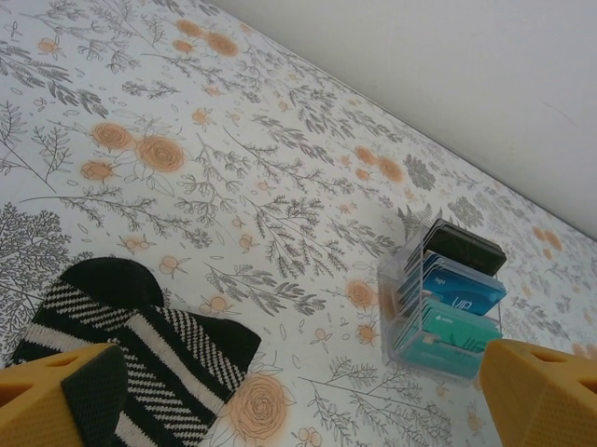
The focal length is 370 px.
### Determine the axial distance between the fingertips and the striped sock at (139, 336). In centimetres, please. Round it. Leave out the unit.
10

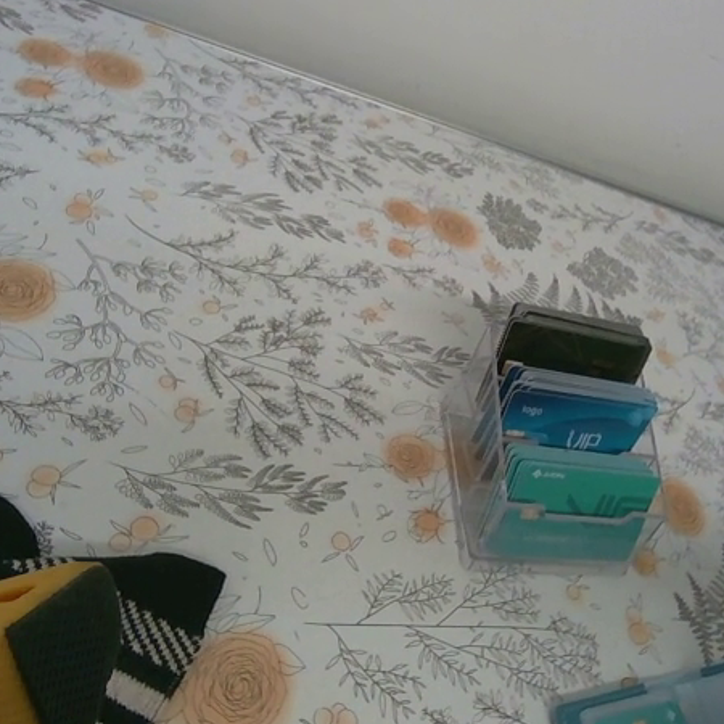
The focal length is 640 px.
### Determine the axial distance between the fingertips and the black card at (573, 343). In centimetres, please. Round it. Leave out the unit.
25

